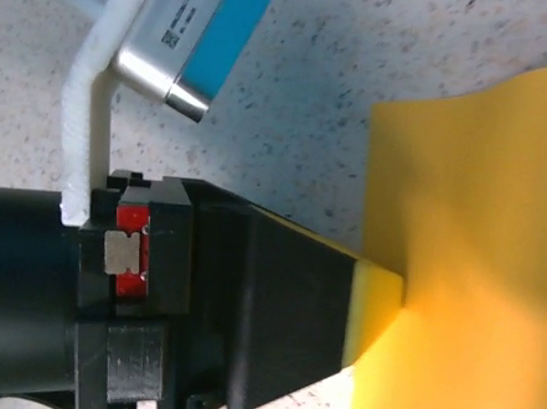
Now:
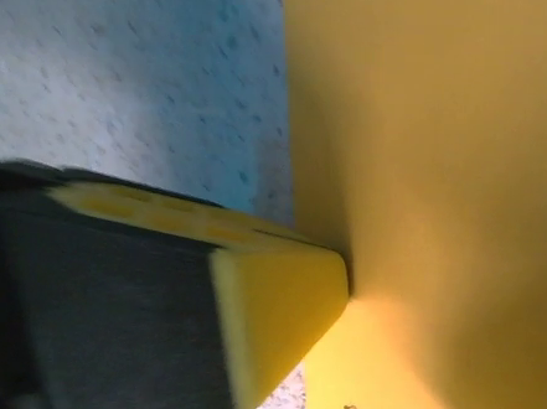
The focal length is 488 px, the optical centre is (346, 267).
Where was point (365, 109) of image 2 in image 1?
[443, 186]
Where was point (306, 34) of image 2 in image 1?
[408, 132]
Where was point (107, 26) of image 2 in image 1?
hidden
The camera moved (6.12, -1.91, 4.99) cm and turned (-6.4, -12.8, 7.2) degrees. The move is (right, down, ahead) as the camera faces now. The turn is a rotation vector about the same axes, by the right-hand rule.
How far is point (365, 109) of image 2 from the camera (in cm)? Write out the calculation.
In image 1: (443, 186)
Lens distortion: small
With the camera's turn undone = (443, 186) rotated by (6.4, 12.8, -7.2) degrees = (552, 100)
Parallax in x = 552 - 365 = 187 px
Pixels from centre = 552 - 346 = 206 px
Depth = (focal length * move right - pixels from centre * move ahead) / parallax = (488 * 6.12 - 206 * 4.99) / 187 = (2986.56 - 1027.94) / 187 = 1958.62 / 187 = 10.5 cm
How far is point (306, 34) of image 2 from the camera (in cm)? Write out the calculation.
In image 1: (408, 132)
Lens distortion: small
With the camera's turn undone = (408, 132) rotated by (6.4, 12.8, -7.2) degrees = (506, 47)
Parallax in x = 506 - 306 = 200 px
Pixels from centre = 506 - 346 = 160 px
Depth = (focal length * move right - pixels from centre * move ahead) / parallax = (488 * 6.12 - 160 * 4.99) / 200 = (2986.56 - 798.4) / 200 = 2188.16 / 200 = 10.9 cm
